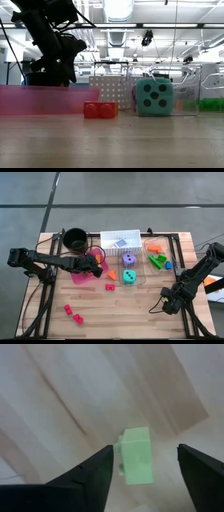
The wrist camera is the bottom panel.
lateral correction for the light green brick at <137, 456> = left 0.01 m
depth of the light green brick at <137, 456> = 0.11 m
